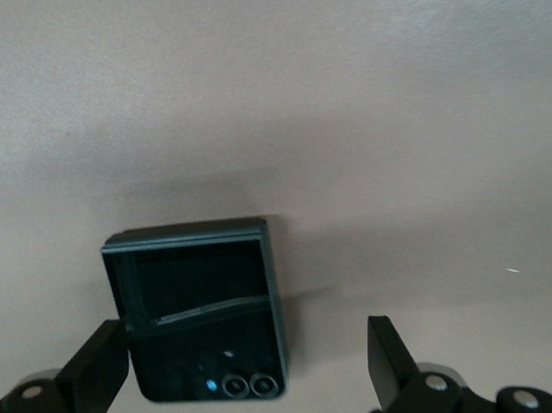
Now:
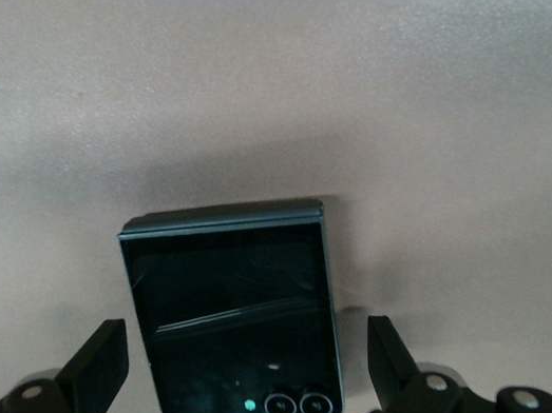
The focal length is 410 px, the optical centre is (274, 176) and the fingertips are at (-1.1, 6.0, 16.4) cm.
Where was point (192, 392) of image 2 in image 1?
[164, 375]
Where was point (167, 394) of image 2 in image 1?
[144, 377]
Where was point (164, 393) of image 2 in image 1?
[142, 376]
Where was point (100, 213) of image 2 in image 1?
[87, 228]
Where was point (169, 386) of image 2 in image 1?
[146, 370]
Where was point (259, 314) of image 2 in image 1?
[217, 314]
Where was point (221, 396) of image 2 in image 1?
[187, 378]
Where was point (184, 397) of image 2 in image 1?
[158, 379]
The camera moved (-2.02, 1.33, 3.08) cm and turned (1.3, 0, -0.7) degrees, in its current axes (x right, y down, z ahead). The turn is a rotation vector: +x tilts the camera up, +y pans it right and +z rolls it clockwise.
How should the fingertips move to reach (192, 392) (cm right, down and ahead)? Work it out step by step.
Same point in image 1: (164, 375)
Lens distortion: small
Without the rotation = (164, 375) rotated by (-1.3, 0, 0.7) degrees = (160, 385)
Disparity in x = 160 - 192 = -32 px
Pixels from centre = 160 - 274 = -114 px
Depth = (focal length * move right - pixels from centre * move ahead) / disparity = (410 * (-2.02) - (-114) * 3.08) / (-32) = (-828.2 - (-351.12)) / (-32) = -477.08 / (-32) = 14.9 cm
Right of the camera = (x - centre x) * depth / focal length = (192 - 274) * 14.9 / 410 = -3.0 cm
Down from the camera = (y - centre y) * depth / focal length = (392 - 176) * 14.9 / 410 = 7.8 cm
Offset = (right, down, depth) - fingertips = (-3.0, 7.8, 14.9) - (-1.1, 6.0, 16.4) = (-1.9, 1.8, -1.5) cm
Between the fingers? maybe
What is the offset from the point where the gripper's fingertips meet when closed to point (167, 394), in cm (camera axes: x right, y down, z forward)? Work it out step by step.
Same point in image 1: (144, 377)
Lens distortion: small
Without the rotation = (144, 377) rotated by (-1.3, 0, 0.7) degrees = (140, 387)
Disparity in x = 140 - 167 = -27 px
Pixels from centre = 140 - 274 = -134 px
Depth = (focal length * move right - pixels from centre * move ahead) / disparity = (410 * (-2.02) - (-134) * 3.08) / (-27) = (-828.2 - (-412.72)) / (-27) = -415.48 / (-27) = 15.4 cm
Right of the camera = (x - centre x) * depth / focal length = (167 - 274) * 15.4 / 410 = -4.0 cm
Down from the camera = (y - centre y) * depth / focal length = (394 - 176) * 15.4 / 410 = 8.2 cm
Offset = (right, down, depth) - fingertips = (-4.0, 8.2, 15.4) - (-1.1, 6.0, 16.4) = (-2.9, 2.2, -1.0) cm
Between the fingers? no
